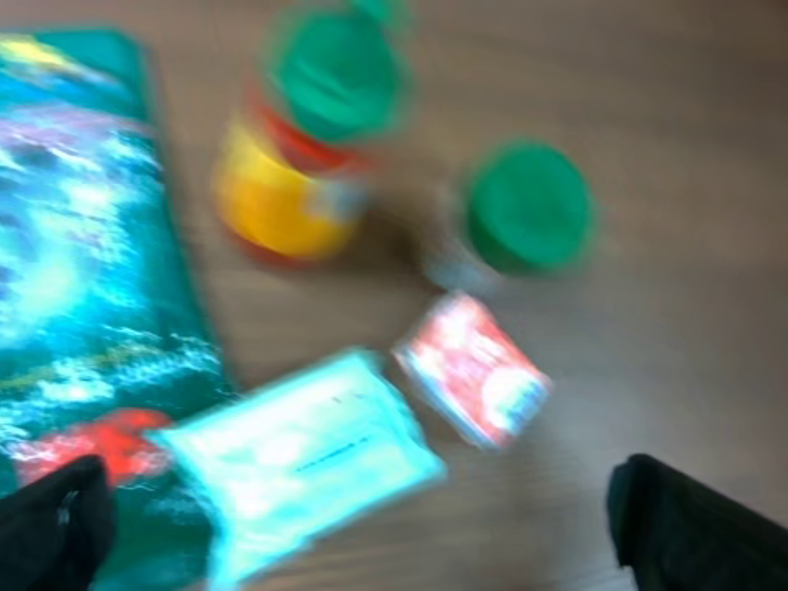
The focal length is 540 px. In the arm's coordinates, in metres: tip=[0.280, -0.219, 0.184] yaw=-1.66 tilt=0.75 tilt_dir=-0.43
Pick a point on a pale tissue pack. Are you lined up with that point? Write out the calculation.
Pale tissue pack: pixel (311, 452)
Spot straight below the gripper: (257, 447)
Error right in the image ≈ 0.026 m
Error up in the image ≈ -0.002 m
Image right, in the arm's axes = (cos(yaw), sin(yaw)) = (cos(-1.66), sin(-1.66)) = (-0.089, -0.996)
Image up, in the arm's axes = (-sin(yaw), cos(yaw)) = (0.996, -0.089)
Move = error right * image right + error up * image up = 0.026 * (-0.089, -0.996) + (-0.002) * (0.996, -0.089) = (-0.004, -0.026) m
Goal = tip + move = (0.280, -0.219) + (-0.004, -0.026) = (0.276, -0.245) m
Distance to move = sqrt((-0.004)^2 + (-0.026)^2) = 0.026 m
Lined up (within 0.02 m)? 0.026 >= 0.02, so no
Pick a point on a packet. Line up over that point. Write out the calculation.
Packet: pixel (478, 380)
Spot straight below the gripper: (257, 447)
Error right in the image ≈ 0.118 m
Error up in the image ≈ 0.037 m
Image right, in the arm's axes = (cos(yaw), sin(yaw)) = (cos(-1.66), sin(-1.66)) = (-0.089, -0.996)
Image up, in the arm's axes = (-sin(yaw), cos(yaw)) = (0.996, -0.089)
Move = error right * image right + error up * image up = 0.118 * (-0.089, -0.996) + 0.037 * (0.996, -0.089) = (0.026, -0.121) m
Goal = tip + move = (0.280, -0.219) + (0.026, -0.121) = (0.306, -0.340) m
Distance to move = sqrt(0.026^2 + (-0.121)^2) = 0.124 m
Already lined up (within 0.02 m)? 0.124 >= 0.02, so no
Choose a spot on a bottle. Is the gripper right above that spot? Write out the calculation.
Bottle: pixel (325, 100)
Spot straight below the gripper: (257, 447)
Error right in the image ≈ 0.001 m
Error up in the image ≈ 0.105 m
Image right, in the arm's axes = (cos(yaw), sin(yaw)) = (cos(-1.66), sin(-1.66)) = (-0.089, -0.996)
Image up, in the arm's axes = (-sin(yaw), cos(yaw)) = (0.996, -0.089)
Move = error right * image right + error up * image up = 0.001 * (-0.089, -0.996) + 0.105 * (0.996, -0.089) = (0.104, -0.010) m
Goal = tip + move = (0.280, -0.219) + (0.104, -0.010) = (0.384, -0.229) m
Distance to move = sqrt(0.104^2 + (-0.010)^2) = 0.104 m
Lined up (within 0.02 m)? 0.104 >= 0.02, so no
